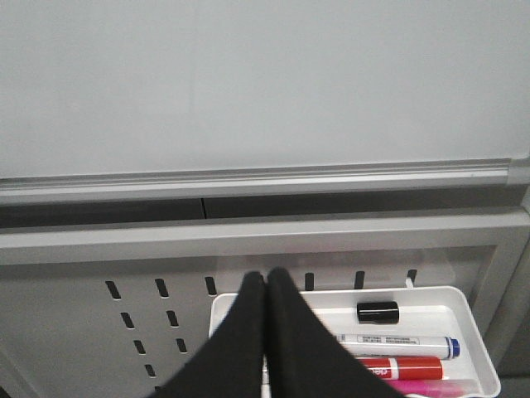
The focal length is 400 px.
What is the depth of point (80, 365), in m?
0.400
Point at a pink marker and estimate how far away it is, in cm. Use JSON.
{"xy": [426, 386], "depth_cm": 27.6}
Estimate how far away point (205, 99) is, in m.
0.224
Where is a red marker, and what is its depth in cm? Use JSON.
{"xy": [406, 365], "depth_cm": 28.5}
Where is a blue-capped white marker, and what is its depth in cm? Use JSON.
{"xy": [397, 342], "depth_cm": 29.8}
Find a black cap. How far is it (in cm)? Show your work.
Pixel: (379, 312)
Edges: (357, 313), (398, 313)
Size in the image = 398 - 357 = 41 px
Real size: about 3.1 cm
Depth = focal length * real size / size in the image = 400 * 3.1 / 41 = 30.2 cm
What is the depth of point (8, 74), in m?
0.214
